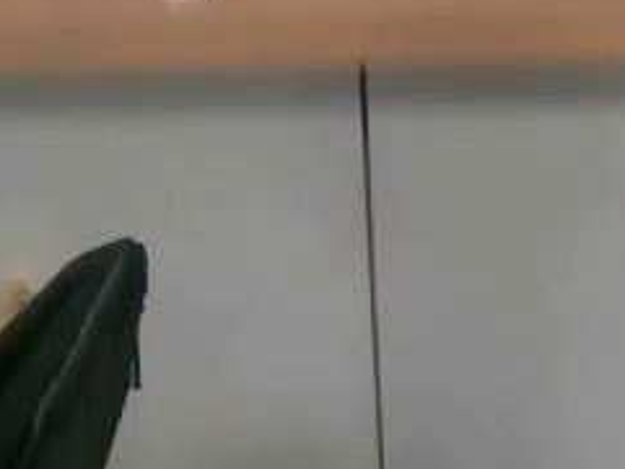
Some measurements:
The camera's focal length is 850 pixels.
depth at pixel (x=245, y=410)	46.7 centimeters.
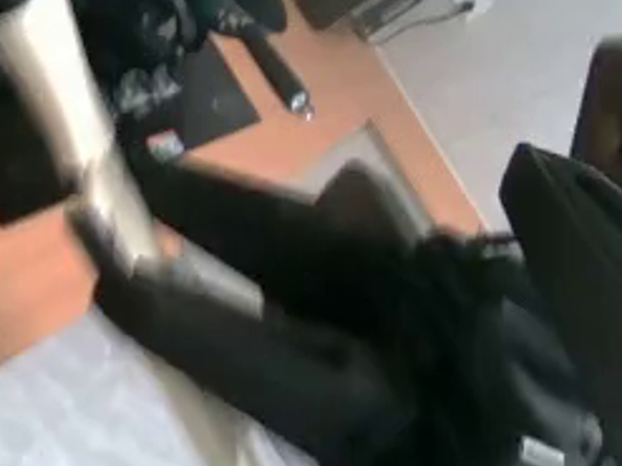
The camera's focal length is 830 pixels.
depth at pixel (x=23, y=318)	65.3 centimeters.
